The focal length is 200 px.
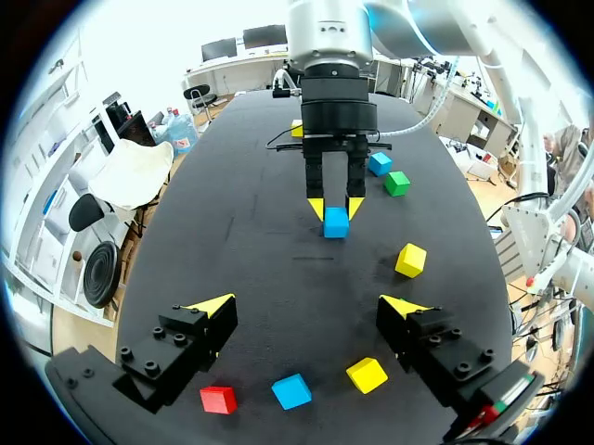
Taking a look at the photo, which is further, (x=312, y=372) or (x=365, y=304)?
(x=365, y=304)

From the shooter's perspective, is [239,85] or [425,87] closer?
[425,87]

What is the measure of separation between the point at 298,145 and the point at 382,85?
3.06m

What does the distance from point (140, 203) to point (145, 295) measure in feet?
3.04

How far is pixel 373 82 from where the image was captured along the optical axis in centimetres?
202.0

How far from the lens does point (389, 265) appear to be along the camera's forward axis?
0.25 meters

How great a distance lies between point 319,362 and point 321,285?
0.320 ft

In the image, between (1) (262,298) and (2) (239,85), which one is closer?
(1) (262,298)

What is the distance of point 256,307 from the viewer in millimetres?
219

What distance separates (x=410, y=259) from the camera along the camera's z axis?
0.717ft

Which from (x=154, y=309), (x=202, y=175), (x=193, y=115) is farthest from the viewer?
(x=193, y=115)

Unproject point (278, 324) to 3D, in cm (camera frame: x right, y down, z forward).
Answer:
(-3.2, 11.6, 20.8)

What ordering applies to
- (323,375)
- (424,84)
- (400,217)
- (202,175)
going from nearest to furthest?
(323,375)
(400,217)
(202,175)
(424,84)

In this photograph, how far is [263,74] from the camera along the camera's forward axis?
90.20 inches

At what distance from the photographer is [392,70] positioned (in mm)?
1942

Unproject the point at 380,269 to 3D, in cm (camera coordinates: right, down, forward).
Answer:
(9.9, 5.7, 24.5)

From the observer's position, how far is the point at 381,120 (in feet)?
1.55

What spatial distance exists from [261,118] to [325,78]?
1.261 ft

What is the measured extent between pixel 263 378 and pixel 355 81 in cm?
33.4

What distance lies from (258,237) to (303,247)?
0.217ft

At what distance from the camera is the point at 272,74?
2.30 meters

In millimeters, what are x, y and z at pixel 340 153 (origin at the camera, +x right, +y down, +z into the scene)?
(69, -150, 375)

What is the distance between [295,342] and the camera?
0.20 m
